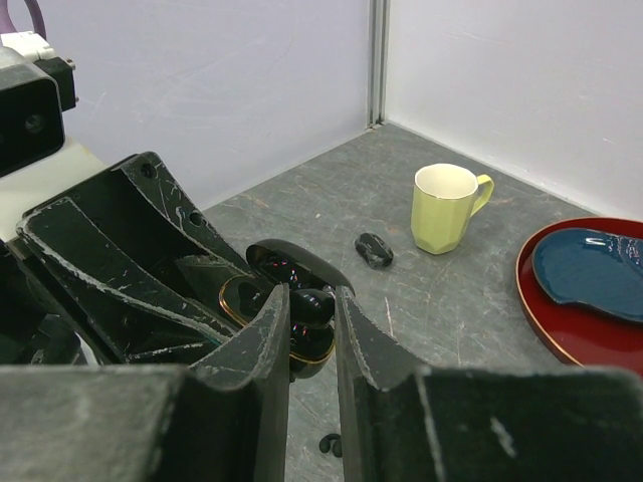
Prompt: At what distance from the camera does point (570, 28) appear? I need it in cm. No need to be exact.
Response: Around 56cm.

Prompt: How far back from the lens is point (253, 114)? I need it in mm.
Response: I'd estimate 745mm.

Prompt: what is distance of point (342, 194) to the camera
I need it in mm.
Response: The camera is 702mm from point (342, 194).

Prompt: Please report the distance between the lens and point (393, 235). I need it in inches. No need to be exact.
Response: About 24in from the camera.

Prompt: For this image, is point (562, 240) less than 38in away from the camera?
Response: yep

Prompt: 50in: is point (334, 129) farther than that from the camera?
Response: nope

